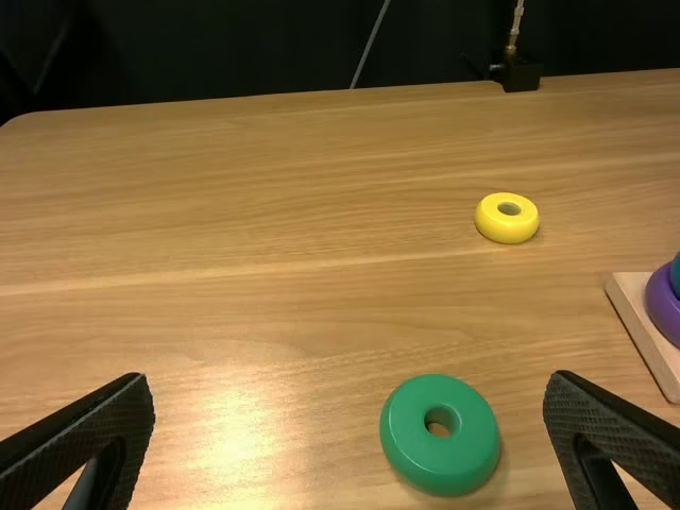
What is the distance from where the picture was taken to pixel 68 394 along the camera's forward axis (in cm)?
23.9

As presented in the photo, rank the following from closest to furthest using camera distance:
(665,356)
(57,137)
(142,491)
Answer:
(142,491), (665,356), (57,137)

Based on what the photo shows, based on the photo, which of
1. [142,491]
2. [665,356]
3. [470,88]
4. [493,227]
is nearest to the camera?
[142,491]

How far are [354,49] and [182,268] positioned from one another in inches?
17.54

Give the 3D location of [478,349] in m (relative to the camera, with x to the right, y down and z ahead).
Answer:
(0.082, 0.058, 0.252)

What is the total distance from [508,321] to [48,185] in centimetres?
45.0

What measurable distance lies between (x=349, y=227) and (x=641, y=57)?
0.665 m

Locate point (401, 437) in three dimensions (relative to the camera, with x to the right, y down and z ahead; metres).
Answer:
(0.027, 0.086, 0.193)

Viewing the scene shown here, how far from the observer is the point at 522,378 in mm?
235

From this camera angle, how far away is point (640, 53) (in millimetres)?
678

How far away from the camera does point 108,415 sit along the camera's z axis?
0.068m

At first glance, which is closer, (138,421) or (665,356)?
(138,421)

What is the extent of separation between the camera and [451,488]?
0.593 ft

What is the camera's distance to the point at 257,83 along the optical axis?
62.2cm

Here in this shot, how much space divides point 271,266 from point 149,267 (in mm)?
96

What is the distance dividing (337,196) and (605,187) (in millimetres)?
244

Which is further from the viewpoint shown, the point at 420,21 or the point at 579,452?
the point at 420,21

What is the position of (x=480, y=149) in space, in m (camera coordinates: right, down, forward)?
(0.144, -0.109, 0.436)

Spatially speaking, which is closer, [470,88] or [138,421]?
[138,421]

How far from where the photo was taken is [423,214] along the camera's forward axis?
35.6 centimetres

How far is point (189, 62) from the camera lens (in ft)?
1.954

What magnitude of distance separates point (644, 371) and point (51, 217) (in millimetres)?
473

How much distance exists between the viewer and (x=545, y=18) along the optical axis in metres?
0.632
